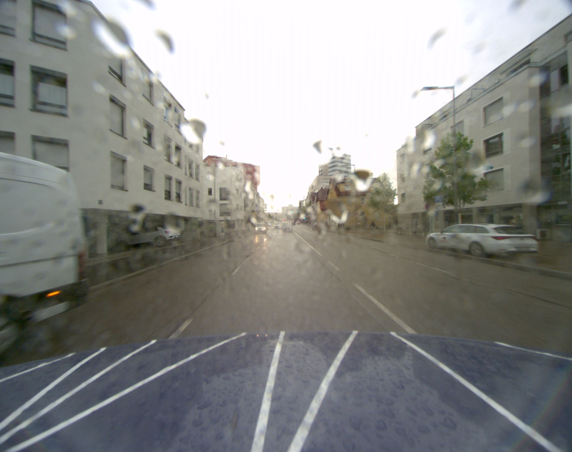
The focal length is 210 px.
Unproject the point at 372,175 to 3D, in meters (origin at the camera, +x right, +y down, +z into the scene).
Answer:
(19.07, -11.14, 47.51)

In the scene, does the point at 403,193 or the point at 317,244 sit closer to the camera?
the point at 317,244

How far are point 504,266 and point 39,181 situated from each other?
12928mm

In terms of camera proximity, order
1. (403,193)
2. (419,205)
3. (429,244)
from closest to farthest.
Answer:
(429,244)
(419,205)
(403,193)

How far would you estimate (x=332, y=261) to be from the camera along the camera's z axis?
9.01 metres

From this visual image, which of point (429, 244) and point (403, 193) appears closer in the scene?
point (429, 244)

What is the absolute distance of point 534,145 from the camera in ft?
53.6

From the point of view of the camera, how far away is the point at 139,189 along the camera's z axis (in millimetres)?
12396

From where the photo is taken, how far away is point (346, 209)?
1669 inches

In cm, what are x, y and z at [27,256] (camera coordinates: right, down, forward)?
(-317, 37, 258)

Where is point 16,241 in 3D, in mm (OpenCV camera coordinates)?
(-3206, 189, 2504)

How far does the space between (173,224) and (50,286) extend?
17.0 meters

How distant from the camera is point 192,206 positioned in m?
21.2

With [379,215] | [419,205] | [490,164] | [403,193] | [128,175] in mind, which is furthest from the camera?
[379,215]

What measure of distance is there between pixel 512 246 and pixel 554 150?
1396 cm

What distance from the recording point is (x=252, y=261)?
941cm

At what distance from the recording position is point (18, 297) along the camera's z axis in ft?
8.23

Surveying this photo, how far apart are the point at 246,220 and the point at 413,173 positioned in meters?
32.5

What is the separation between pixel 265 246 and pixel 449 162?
16.0 meters

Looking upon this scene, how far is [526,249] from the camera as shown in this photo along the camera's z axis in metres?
8.39

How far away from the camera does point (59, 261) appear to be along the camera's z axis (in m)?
2.90

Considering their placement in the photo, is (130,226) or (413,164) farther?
(413,164)

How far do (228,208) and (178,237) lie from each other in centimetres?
2283
